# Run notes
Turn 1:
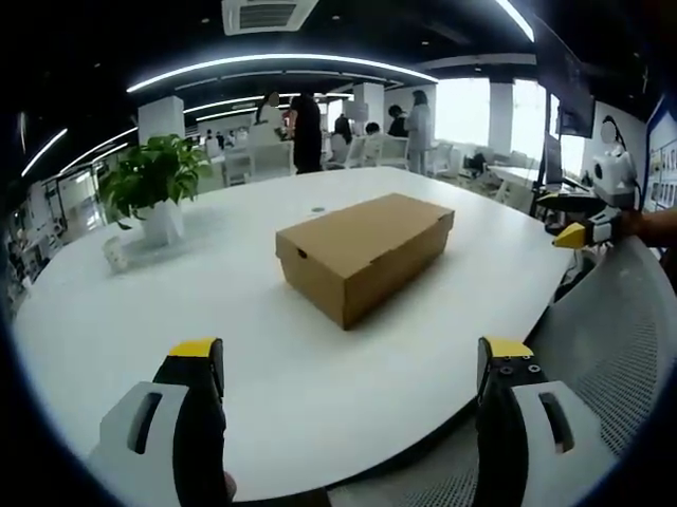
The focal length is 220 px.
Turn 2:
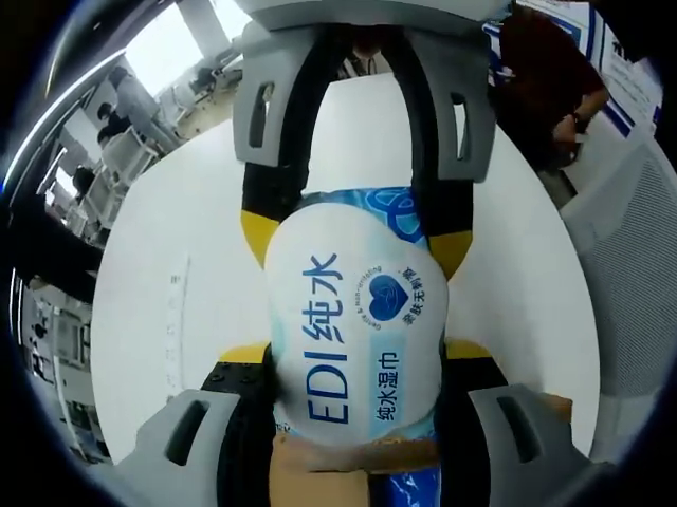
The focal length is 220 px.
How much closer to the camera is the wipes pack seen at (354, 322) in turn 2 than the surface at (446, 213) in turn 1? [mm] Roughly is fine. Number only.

312

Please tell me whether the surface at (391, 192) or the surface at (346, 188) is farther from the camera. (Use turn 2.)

surface at (346, 188)

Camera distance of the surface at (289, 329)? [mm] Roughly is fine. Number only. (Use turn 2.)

83

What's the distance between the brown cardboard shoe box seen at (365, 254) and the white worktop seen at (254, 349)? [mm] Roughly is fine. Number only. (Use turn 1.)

189

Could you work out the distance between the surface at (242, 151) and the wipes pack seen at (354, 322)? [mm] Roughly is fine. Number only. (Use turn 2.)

81

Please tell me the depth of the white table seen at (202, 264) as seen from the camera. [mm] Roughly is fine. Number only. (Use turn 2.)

285

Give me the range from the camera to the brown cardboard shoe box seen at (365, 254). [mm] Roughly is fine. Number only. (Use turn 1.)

277

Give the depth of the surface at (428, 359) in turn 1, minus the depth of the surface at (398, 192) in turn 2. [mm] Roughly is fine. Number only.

136

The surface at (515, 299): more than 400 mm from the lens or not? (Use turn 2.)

no

